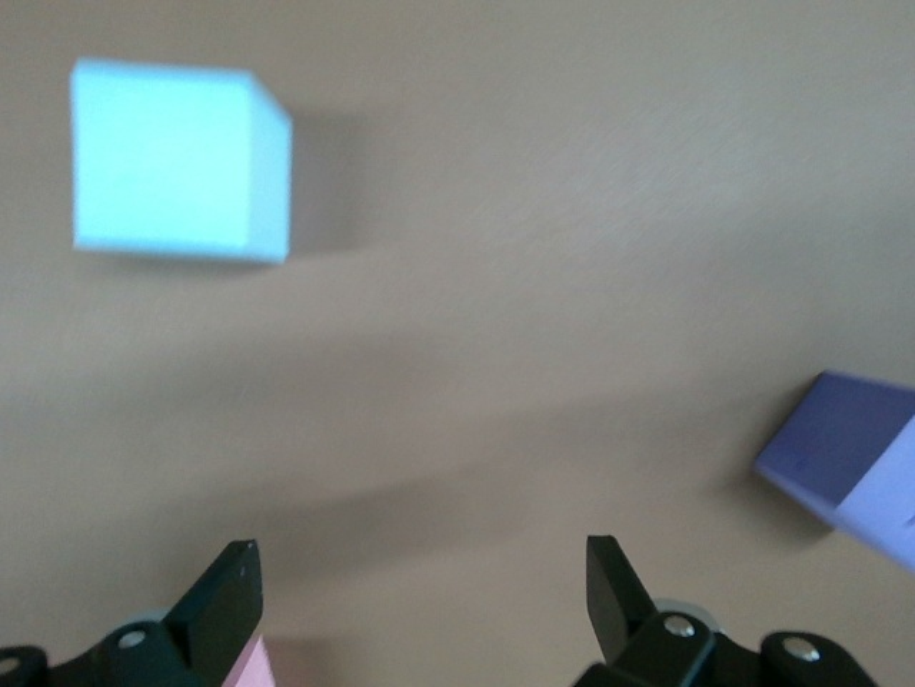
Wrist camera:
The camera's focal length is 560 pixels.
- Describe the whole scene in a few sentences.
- A light blue block and a purple block rest on a plain greyish-beige surface, and a bit of something pink shows near the bottom. Two black gripper fingers reach in from the bottom edge. Soft shadows fall across the surface.
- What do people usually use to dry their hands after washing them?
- A towel
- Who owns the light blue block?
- The photo can't tell us who owns it.
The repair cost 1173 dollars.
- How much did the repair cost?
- The repair cost 1173 dollars.
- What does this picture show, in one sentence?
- It shows a robot gripper's black fingers over a plain surface with a few coloured blocks on it.
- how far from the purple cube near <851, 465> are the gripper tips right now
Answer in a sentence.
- The purple cube near <851, 465> is 18.3 centimeters away.
